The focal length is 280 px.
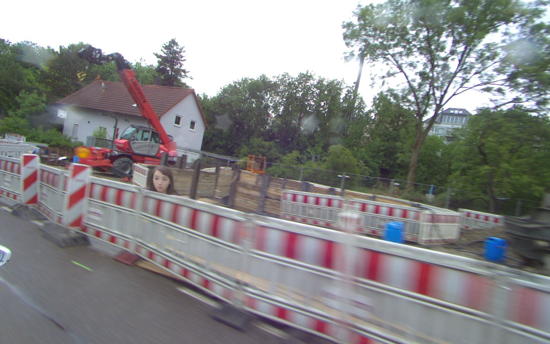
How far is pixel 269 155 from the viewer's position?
27.4 m

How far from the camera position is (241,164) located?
24259 mm

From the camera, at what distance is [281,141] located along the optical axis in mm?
52822

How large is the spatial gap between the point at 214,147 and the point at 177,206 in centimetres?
5401

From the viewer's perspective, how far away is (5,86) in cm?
3718

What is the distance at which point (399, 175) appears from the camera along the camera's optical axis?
42.5 m

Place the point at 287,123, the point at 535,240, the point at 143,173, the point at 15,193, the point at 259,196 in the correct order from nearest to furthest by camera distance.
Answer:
1. the point at 535,240
2. the point at 15,193
3. the point at 259,196
4. the point at 143,173
5. the point at 287,123

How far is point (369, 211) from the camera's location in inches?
334

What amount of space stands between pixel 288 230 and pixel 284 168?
1846 cm

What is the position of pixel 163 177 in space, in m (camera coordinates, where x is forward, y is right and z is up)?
(11.35, -4.50, 0.09)

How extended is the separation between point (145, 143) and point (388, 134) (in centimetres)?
3824

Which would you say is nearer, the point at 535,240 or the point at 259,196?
the point at 535,240

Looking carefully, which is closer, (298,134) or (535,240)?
(535,240)

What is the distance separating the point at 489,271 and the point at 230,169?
17785mm

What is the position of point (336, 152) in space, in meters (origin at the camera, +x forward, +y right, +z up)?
(23.61, 5.05, 2.18)

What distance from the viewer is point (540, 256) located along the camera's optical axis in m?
6.35

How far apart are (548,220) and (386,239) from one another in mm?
3603

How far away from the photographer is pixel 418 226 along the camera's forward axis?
28.4 ft

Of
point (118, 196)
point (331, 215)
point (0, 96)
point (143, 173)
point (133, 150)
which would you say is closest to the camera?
point (118, 196)

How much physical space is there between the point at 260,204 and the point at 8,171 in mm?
7289

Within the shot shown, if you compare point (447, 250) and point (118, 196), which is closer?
point (118, 196)

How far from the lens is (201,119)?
1084 inches

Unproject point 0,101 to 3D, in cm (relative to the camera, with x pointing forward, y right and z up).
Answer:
(3423, -3337, 909)
